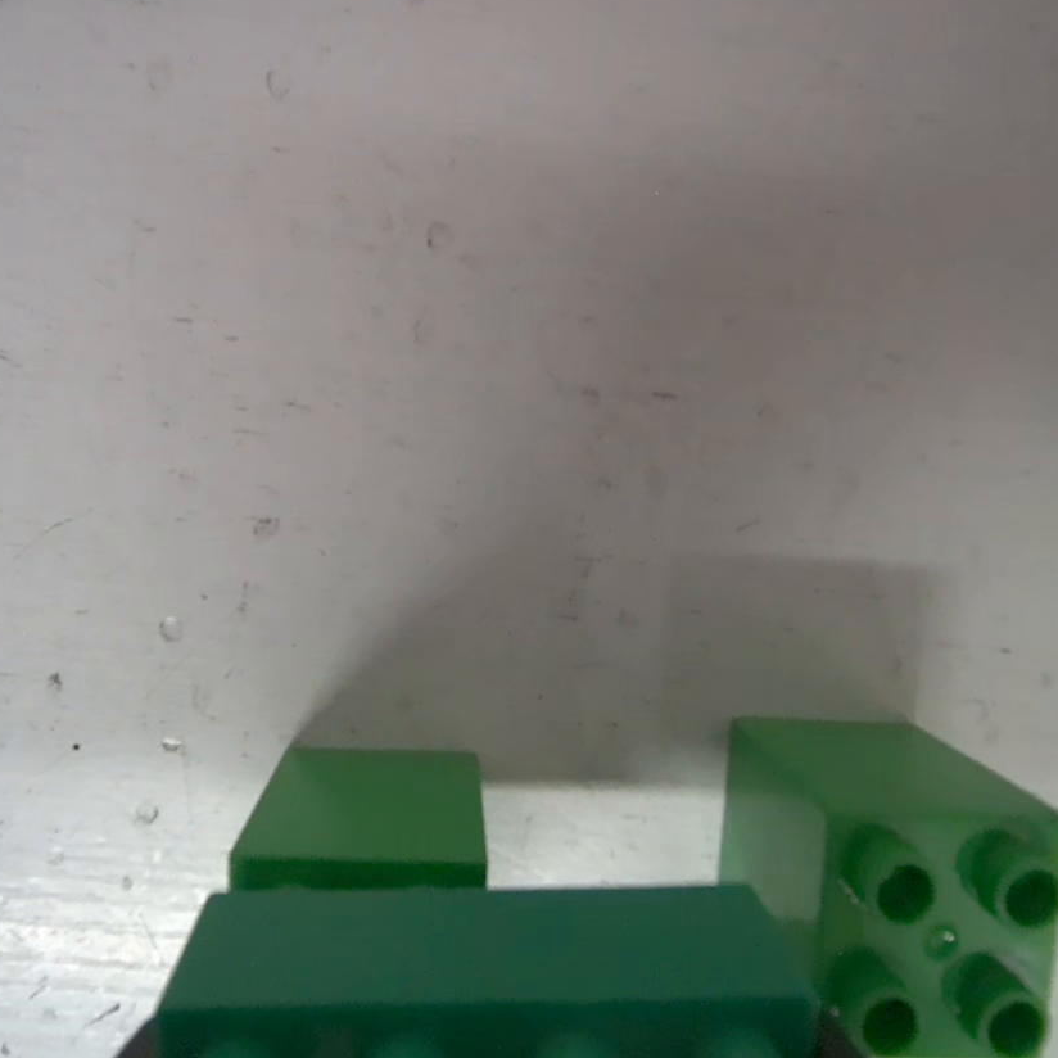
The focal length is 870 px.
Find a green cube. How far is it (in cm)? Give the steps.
Pixel: (362, 819)
Edges: (250, 819), (483, 816)
Size in pixels = sqrt((483 - 250)^2 + (819 - 816)^2) = 233 px
True size: about 3.2 cm
Distance from the camera = focal length * true size / size in pixels = 870 * 3.2 / 233 = 11.9 cm
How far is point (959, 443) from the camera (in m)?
0.142
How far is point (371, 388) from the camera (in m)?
0.135
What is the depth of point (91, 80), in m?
0.127
